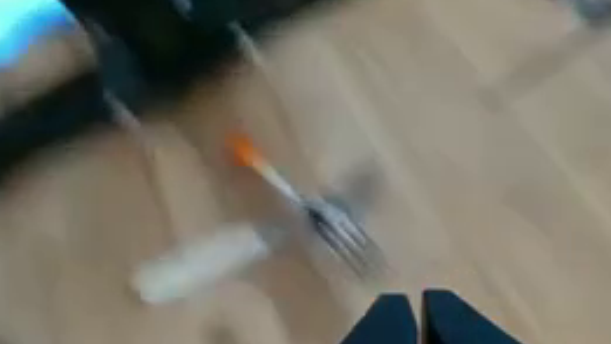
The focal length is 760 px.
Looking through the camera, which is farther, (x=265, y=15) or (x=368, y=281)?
(x=265, y=15)

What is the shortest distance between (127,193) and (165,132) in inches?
2.24

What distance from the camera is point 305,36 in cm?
58.1

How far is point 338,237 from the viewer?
0.447 metres

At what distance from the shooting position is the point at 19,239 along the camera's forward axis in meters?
0.557

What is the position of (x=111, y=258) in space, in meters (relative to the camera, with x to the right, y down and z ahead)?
(-0.128, 0.058, 0.509)

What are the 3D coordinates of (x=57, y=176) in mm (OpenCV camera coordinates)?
(-188, 4, 587)

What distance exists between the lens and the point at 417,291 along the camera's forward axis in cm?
40.4

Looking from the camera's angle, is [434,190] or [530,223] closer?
[530,223]

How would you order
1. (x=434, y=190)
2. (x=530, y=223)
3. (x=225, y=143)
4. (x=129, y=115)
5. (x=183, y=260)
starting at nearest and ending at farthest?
(x=530, y=223) < (x=434, y=190) < (x=183, y=260) < (x=225, y=143) < (x=129, y=115)

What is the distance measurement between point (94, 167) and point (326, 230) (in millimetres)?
215

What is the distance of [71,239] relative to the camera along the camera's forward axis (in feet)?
1.760

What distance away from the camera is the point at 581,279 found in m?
0.372

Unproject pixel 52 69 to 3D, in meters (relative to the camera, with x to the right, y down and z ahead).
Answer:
(-0.221, -0.090, 0.679)

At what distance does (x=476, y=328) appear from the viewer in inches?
3.51

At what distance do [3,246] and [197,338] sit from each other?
0.200 metres

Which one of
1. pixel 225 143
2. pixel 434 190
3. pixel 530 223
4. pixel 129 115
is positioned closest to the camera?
pixel 530 223

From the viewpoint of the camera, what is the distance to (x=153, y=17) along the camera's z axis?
0.567 meters

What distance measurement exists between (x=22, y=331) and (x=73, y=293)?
0.040 m

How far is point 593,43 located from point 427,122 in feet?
0.374

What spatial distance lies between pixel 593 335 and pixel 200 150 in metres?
0.300

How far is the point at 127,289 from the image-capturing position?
0.486m

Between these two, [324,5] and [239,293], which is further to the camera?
[324,5]
